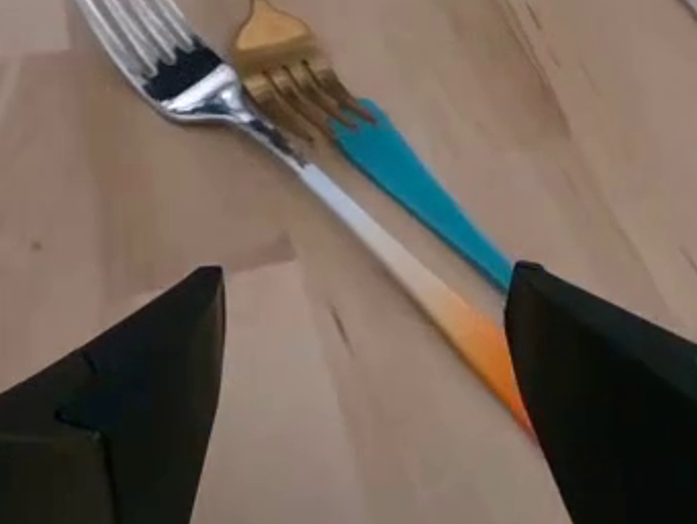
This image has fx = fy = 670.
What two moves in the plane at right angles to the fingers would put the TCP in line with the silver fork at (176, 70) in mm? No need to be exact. Left 49 millimeters, up 17 millimeters.
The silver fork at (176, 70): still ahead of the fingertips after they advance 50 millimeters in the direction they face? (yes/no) Yes.
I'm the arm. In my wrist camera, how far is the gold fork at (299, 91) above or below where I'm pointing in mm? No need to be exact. Up 11 millimeters.
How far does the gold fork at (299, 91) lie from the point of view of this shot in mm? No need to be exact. Roughly 192 millimeters.
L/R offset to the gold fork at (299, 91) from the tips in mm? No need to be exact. Left 14 millimeters.
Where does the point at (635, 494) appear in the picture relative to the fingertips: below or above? Below.
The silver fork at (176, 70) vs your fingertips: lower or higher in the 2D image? Higher.
